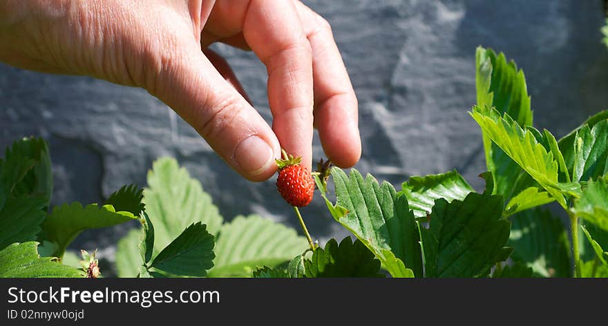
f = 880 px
| the red strawberry overall length | 2.1 centimeters |
| grip width for the red strawberry | 1.4 centimeters |
| dist the strawberry stem at pixel <305, 228> to the green stem at pixel <575, 244> | 8.8 centimeters |
| viewer distance to the strawberry stem at pixel <305, 228> | 28.1 centimeters |
